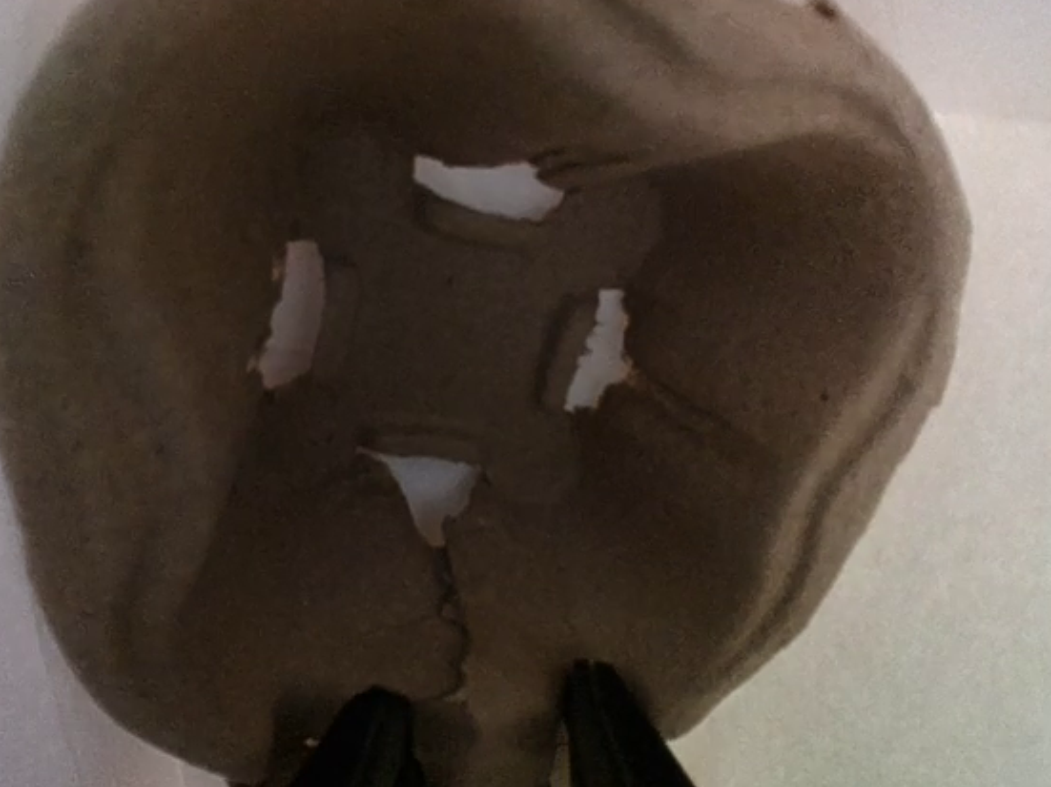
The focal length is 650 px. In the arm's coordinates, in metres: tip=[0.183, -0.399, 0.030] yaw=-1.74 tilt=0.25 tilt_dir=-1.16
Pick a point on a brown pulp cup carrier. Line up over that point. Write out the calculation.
Brown pulp cup carrier: pixel (136, 231)
Where the gripper would land: (490, 689)
Gap right in the picture ≈ -0.045 m
Gap up in the picture ≈ 0.070 m
Picture right, in the arm's axes = (cos(yaw), sin(yaw)) = (cos(-1.74), sin(-1.74)) = (-0.168, -0.986)
Picture up, in the arm's axes = (-sin(yaw), cos(yaw)) = (0.986, -0.168)
Move = gap right · picture right + gap up · picture up = -0.045 · (-0.168, -0.986) + 0.070 · (0.986, -0.168) = (0.077, 0.033) m
New position = tip + move = (0.183, -0.399) + (0.077, 0.033) = (0.260, -0.366) m
Length of the move = √(0.077² + 0.033²) = 0.084 m
Lined up already (within 0.02 m)? 0.084 ≥ 0.02, so no
